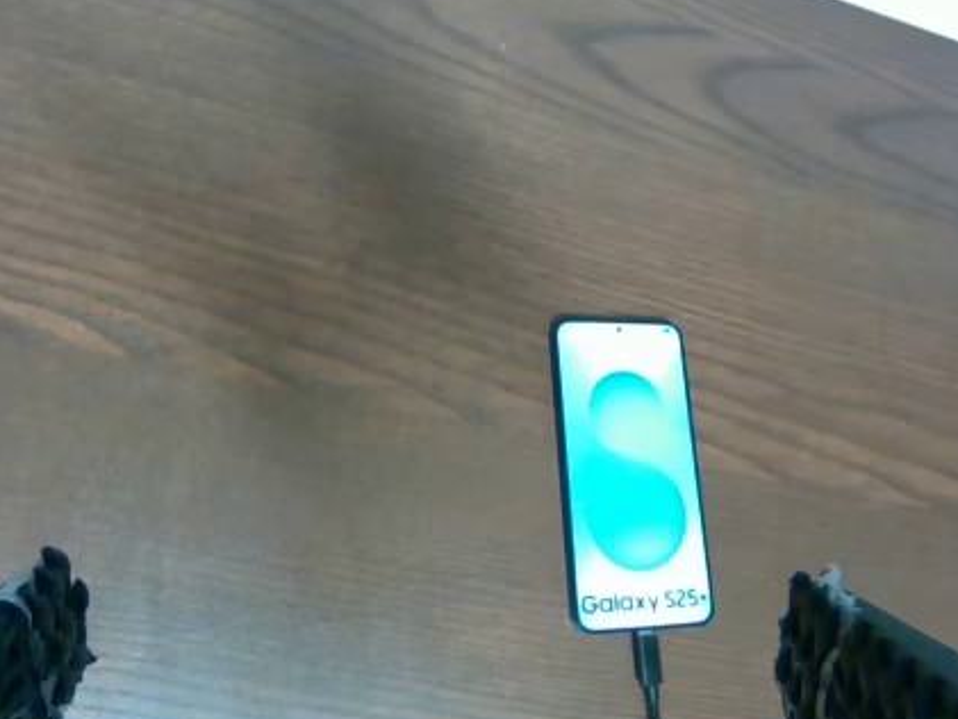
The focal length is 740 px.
The phone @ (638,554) is located thirty centimetres from the end effector's fingertips.
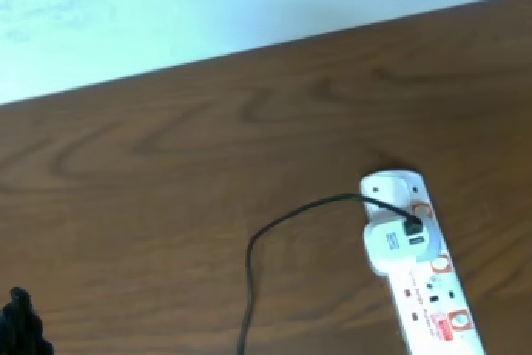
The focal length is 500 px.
The white adapter @ (415,266) is located forty-two centimetres from the end effector's fingertips.
